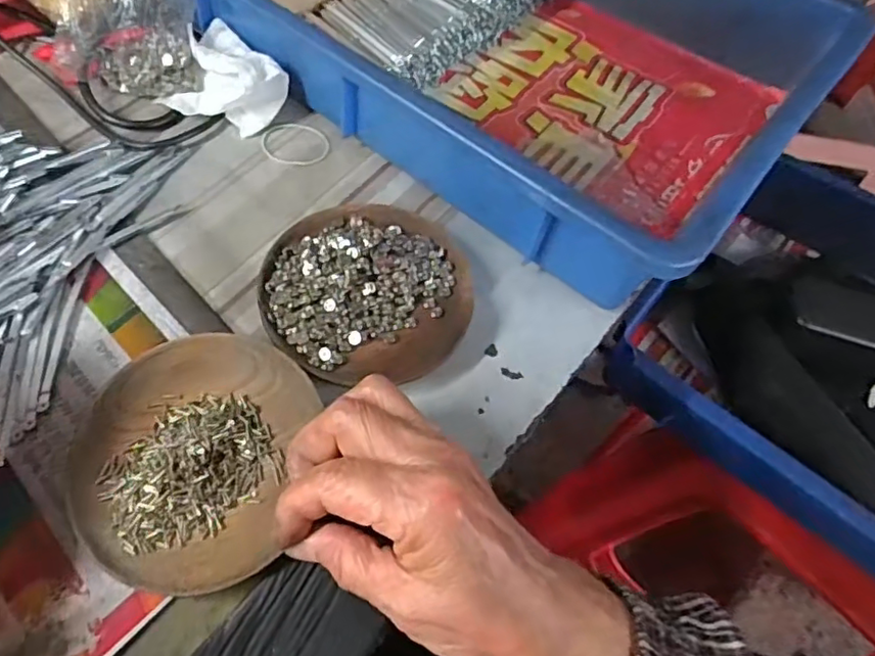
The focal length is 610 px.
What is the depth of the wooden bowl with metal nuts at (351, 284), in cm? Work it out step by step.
Opposite edges: (257, 295), (473, 295)
Actual size ≈ 12.1 cm
Size in the image = 473 - 257 = 216 px
Depth = focal length · actual size / size in the image = 610 · 12.1 / 216 = 34.2 cm
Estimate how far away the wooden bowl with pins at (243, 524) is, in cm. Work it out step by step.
Opposite edges: (194, 334), (194, 596)
Actual size ≈ 12.4 cm
Size in the image = 596 - 334 = 262 px
Depth = focal length · actual size / size in the image = 610 · 12.4 / 262 = 28.9 cm
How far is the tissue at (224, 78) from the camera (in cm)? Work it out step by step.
Opposite edges: (191, 47), (285, 102)
Actual size ≈ 7.7 cm
Size in the image = √((285 - 191)² + (102 - 47)²) = 109 px
Depth = focal length · actual size / size in the image = 610 · 7.7 / 109 = 43.1 cm
